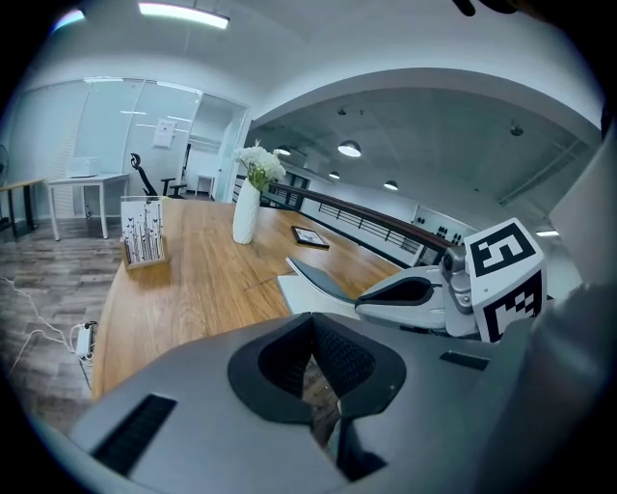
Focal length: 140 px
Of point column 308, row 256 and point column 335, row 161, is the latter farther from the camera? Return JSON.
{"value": true}

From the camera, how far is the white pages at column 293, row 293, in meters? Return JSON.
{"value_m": 0.31}

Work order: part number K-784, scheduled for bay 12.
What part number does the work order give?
K-784

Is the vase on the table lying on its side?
No, the vase is standing upright.

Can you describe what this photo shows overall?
A wide fisheye view shows a bright office-like room with a long wooden table holding a white vase of pale flowers and a few small items. Grey gripper parts fill the bottom of the view, and a white block with black-and-white square markers is on the right. Behind the table are glass partitions, a white desk and a dark office chair.

